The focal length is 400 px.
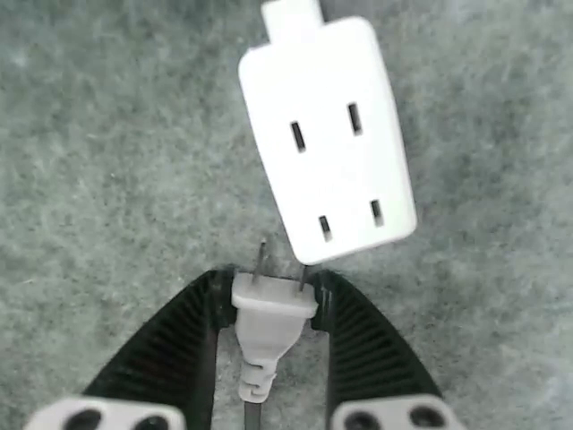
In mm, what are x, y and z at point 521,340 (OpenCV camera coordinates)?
(75, 42, 135)

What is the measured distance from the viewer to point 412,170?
4.28 inches

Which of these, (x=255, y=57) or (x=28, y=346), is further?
(x=28, y=346)

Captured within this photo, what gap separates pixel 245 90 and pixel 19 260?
0.276 ft

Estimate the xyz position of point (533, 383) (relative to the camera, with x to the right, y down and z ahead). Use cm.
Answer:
(8.5, 6.0, 14.3)

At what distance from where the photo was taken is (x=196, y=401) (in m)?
0.081

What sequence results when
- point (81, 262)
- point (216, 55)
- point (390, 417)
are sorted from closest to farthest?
point (390, 417) < point (216, 55) < point (81, 262)

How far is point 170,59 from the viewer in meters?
0.095

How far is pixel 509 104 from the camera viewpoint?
10.3 cm

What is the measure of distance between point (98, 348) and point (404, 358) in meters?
0.095

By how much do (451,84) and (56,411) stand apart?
10.8 centimetres

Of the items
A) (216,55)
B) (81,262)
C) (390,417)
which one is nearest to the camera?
(390,417)

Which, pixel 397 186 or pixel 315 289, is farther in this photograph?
pixel 315 289

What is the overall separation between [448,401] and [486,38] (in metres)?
0.120

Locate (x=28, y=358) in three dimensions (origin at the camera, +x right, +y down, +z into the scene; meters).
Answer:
(-0.085, 0.046, 0.128)

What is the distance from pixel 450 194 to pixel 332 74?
53 millimetres

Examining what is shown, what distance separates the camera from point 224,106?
0.100m

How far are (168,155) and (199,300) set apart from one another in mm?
39

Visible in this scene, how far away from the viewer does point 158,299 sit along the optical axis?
0.122 m

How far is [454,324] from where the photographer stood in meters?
0.131

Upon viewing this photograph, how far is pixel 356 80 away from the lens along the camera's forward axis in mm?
80

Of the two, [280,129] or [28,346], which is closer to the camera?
[280,129]

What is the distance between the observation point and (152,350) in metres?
0.089
